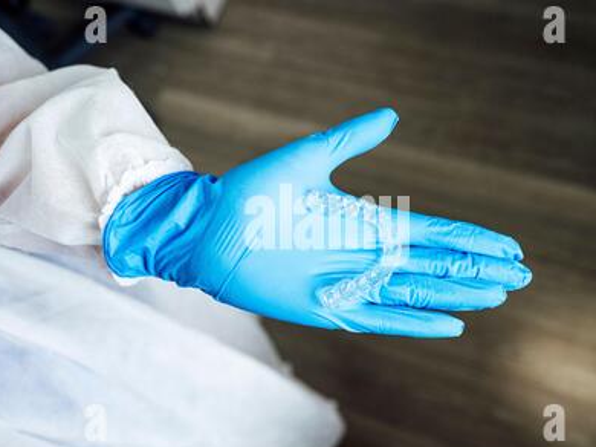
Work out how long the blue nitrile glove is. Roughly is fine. about 23cm
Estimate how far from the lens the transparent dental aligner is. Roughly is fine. about 52cm
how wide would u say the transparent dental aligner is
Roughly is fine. about 6cm
